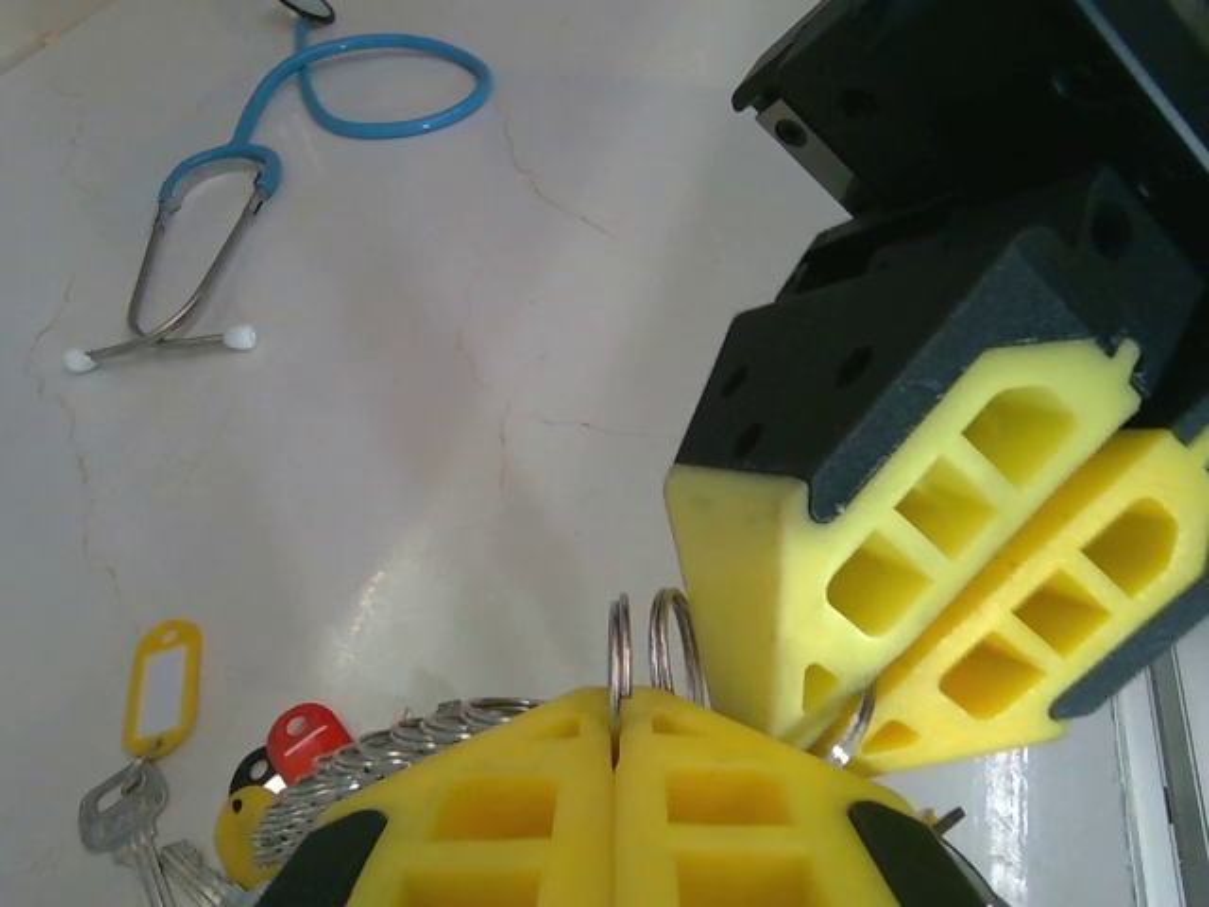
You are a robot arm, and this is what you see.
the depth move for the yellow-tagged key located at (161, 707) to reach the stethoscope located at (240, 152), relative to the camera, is farther
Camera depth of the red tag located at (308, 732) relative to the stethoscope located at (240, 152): closer.
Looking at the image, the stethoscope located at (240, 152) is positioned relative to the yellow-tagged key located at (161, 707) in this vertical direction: up.
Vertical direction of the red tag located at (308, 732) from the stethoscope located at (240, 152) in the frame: down
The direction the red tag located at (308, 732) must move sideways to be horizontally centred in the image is right.
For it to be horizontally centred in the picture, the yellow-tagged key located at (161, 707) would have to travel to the right.
